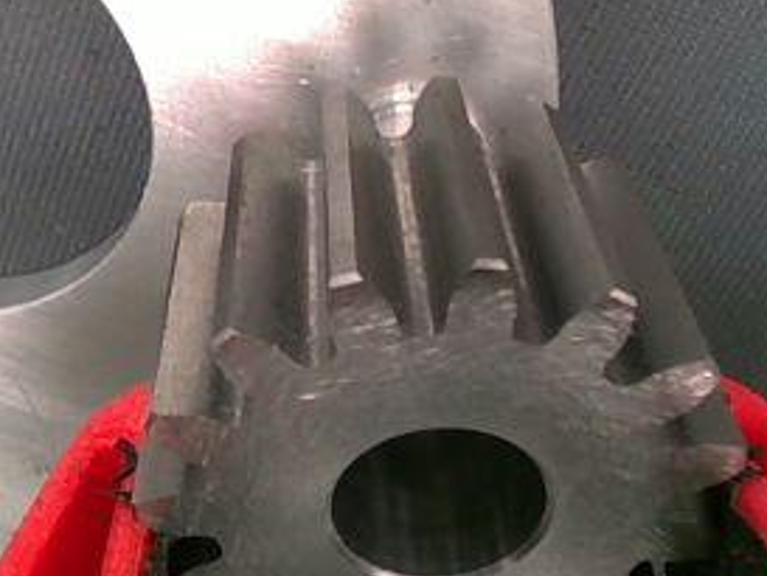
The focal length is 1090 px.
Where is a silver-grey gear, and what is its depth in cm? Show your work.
Position in the image: (518, 431)
Edge pixels: (166, 337), (736, 436)
Span in pixels = √((736 - 166)² + (436 - 337)²) = 579 px
Real span ≈ 4.0 cm
Depth = focal length × real span / span in pixels = 1090 × 4.0 / 579 = 7.5 cm
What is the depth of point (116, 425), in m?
0.081
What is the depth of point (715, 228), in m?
0.125
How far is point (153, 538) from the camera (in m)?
0.075
